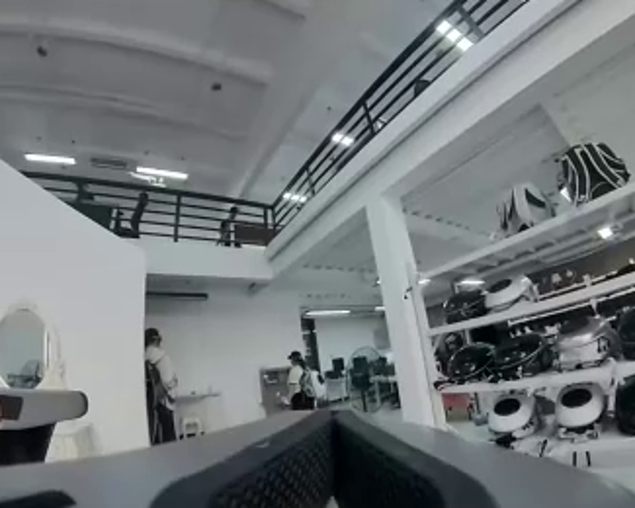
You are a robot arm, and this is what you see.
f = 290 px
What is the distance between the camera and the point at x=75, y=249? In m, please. 2.0
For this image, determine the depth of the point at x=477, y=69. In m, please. 1.6
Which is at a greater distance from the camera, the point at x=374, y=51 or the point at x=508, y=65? point at x=374, y=51
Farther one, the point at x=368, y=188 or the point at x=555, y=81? point at x=368, y=188
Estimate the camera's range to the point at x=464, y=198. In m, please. 3.1
